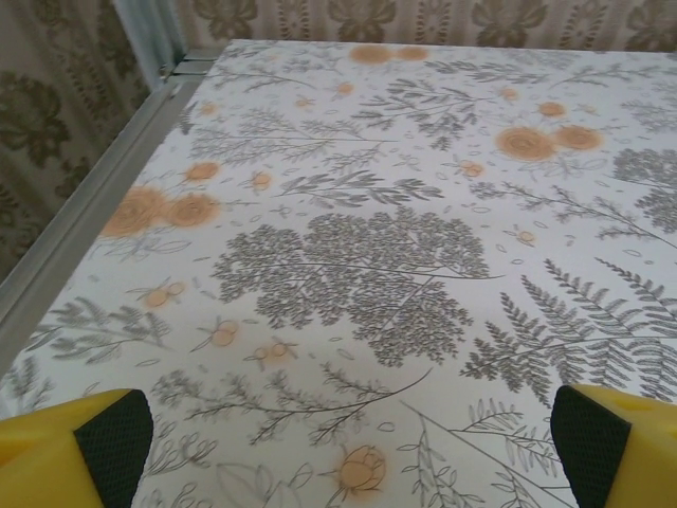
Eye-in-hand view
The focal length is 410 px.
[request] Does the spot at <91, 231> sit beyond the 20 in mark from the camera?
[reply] no
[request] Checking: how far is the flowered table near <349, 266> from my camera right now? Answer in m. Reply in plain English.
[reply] The flowered table near <349, 266> appears at a camera distance of 0.238 m.
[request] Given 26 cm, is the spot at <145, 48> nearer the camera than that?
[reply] no
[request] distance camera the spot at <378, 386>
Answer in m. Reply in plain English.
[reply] Relative to the camera, the spot at <378, 386> sits at a depth of 0.193 m.
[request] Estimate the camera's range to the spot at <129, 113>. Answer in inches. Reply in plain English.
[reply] The z-distance from the camera to the spot at <129, 113> is 16.7 in.
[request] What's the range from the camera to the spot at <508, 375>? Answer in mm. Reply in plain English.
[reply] From where the picture was taken, the spot at <508, 375> is about 194 mm away.
